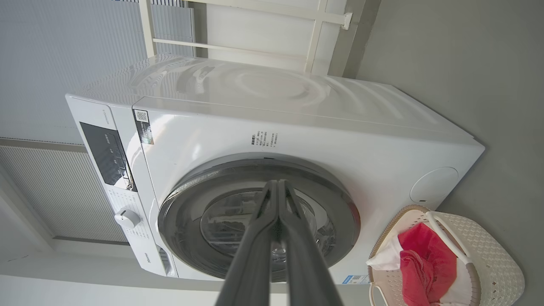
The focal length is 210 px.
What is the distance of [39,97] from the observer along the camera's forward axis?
110.3 centimetres

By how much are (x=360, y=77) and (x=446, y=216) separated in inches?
32.07

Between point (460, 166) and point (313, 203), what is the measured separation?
32.7cm

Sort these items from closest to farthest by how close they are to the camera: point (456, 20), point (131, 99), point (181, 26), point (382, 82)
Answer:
point (131, 99) < point (456, 20) < point (382, 82) < point (181, 26)

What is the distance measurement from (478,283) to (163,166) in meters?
0.57

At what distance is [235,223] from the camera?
0.52 m

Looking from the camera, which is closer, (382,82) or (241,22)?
(382,82)

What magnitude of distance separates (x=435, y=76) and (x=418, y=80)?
0.210 ft

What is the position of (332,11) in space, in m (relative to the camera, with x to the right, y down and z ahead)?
(0.327, -0.853, 1.089)

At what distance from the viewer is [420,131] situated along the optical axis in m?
0.43

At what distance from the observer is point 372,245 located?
22.36 inches

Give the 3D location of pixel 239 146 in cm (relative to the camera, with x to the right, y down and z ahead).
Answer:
(-6.0, -4.5, 38.8)

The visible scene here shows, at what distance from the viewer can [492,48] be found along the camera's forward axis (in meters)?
0.41

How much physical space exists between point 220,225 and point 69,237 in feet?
6.42

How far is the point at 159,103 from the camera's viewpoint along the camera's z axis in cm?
38.0

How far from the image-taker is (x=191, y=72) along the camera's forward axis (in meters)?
0.57

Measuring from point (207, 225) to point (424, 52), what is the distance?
31.43 inches

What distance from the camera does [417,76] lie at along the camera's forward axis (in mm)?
631

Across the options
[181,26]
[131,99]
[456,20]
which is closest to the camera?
[131,99]

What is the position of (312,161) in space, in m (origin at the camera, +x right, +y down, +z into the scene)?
(0.081, -0.019, 0.411)

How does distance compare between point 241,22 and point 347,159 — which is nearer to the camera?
point 347,159

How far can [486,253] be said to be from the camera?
13.68 inches

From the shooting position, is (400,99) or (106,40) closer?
(400,99)
